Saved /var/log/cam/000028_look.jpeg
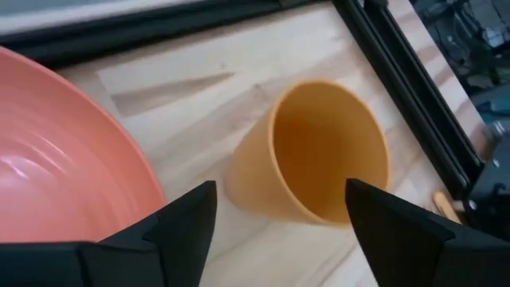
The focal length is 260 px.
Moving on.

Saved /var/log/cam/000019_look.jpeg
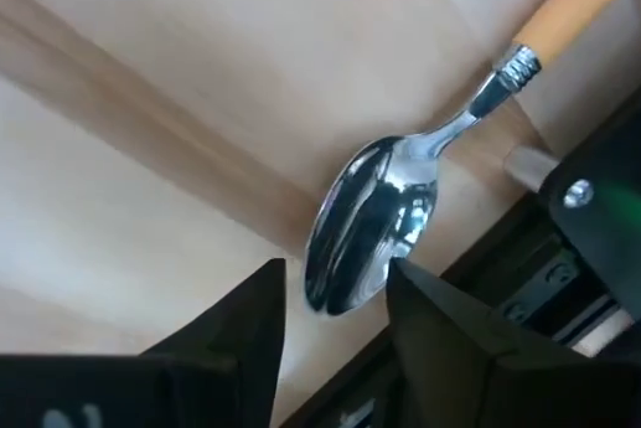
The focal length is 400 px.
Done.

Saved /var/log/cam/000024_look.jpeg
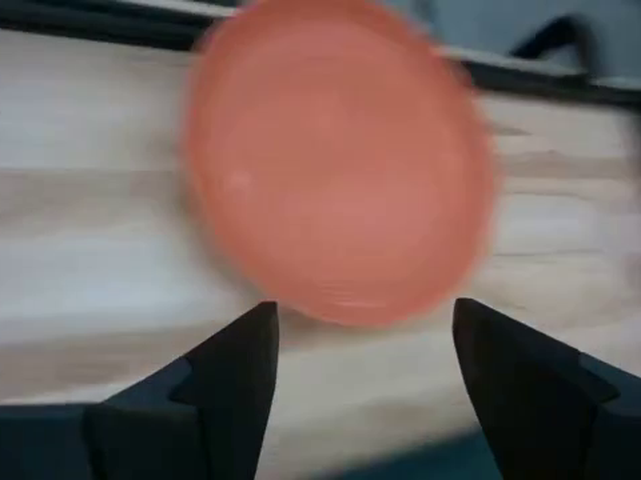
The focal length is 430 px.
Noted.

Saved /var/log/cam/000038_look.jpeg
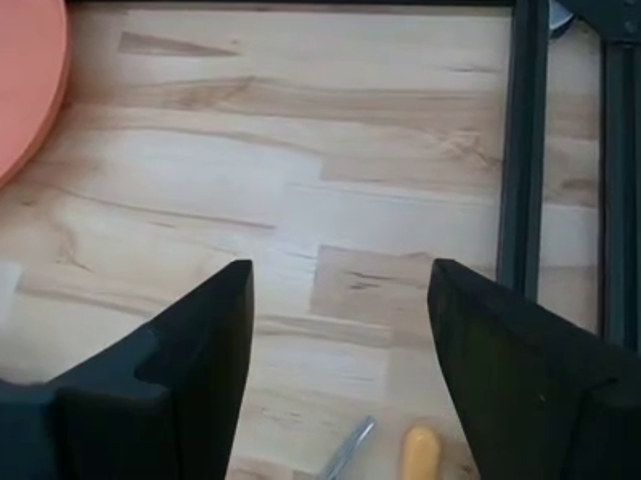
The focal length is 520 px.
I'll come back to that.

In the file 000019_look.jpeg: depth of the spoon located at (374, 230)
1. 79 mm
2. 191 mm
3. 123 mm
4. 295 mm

3

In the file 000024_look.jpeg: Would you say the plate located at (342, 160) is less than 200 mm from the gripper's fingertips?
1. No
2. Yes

1

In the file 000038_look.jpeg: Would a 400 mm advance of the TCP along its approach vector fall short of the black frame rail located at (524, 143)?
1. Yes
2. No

2

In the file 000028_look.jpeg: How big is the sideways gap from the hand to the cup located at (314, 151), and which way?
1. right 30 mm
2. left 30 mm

1

